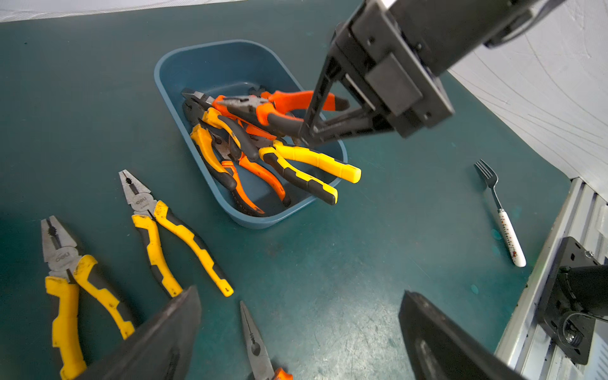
Input: L/R offset to the orange long-nose pliers at [263, 109] from the tips?
Output: Left by 3.5 cm
Input: Describe the move, relative to the hand, that would put the fingertips at the slate-blue storage box at [224, 65].
Output: Left by 10.4 cm, up by 9.1 cm, forward by 26.3 cm
Input: Need depth of the orange long-nose pliers at [263, 109] from the camera.
Output: 20.2 cm
Input: So is the white-handled fork at [503, 224] left of the fingers, or right of them?
Output: Right
Input: What is the forward (approach-axis) distance from the jaw tips to the white-handled fork at [503, 224]?
Output: 22.2 cm
